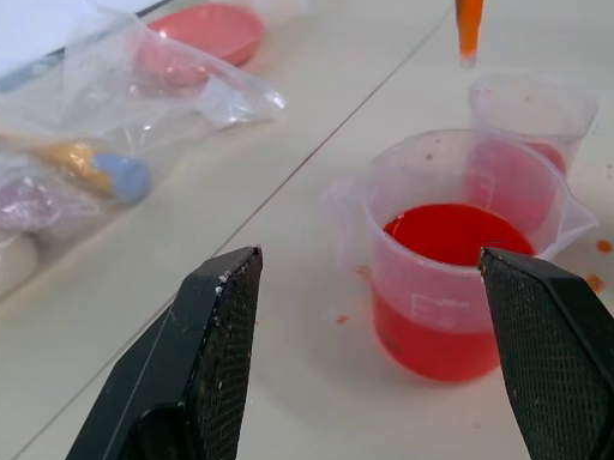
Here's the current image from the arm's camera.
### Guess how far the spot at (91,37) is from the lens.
46.3 cm

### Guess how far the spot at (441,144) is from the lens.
23.9 cm

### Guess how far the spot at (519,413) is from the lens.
8.2 cm

